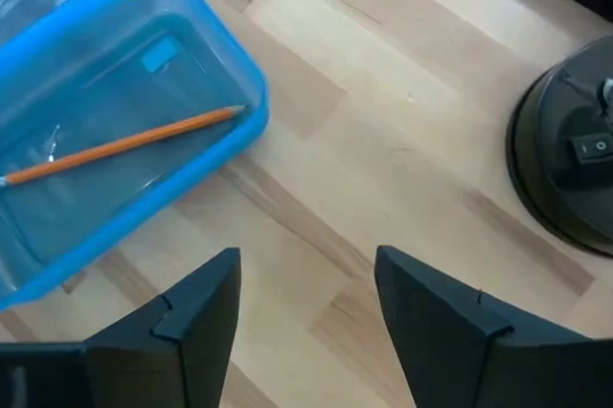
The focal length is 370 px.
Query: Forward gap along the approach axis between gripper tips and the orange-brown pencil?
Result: 14.9cm
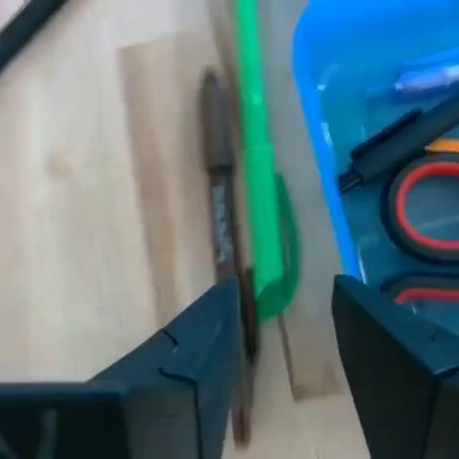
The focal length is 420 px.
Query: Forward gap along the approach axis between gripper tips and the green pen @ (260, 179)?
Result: 5.4cm
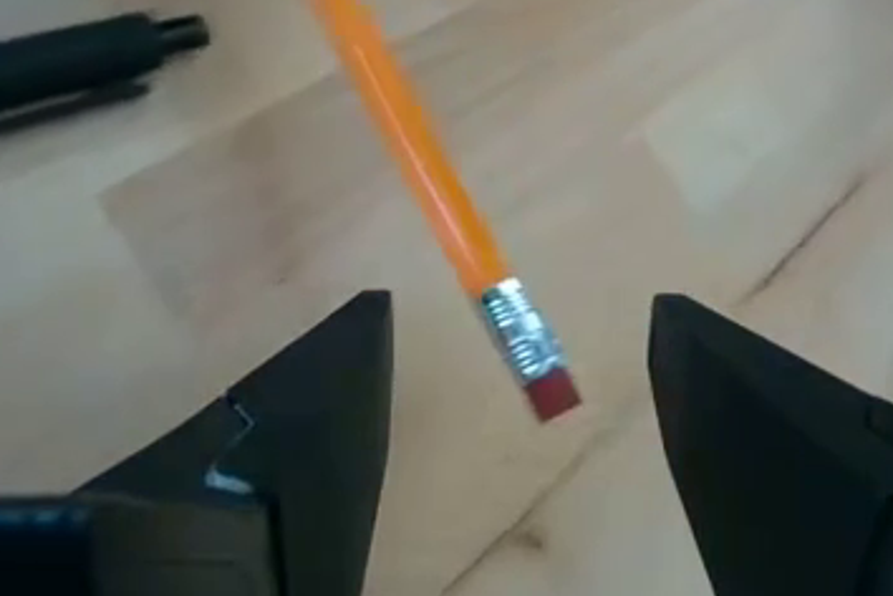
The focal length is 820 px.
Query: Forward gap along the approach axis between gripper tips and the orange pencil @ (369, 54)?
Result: 6.8cm
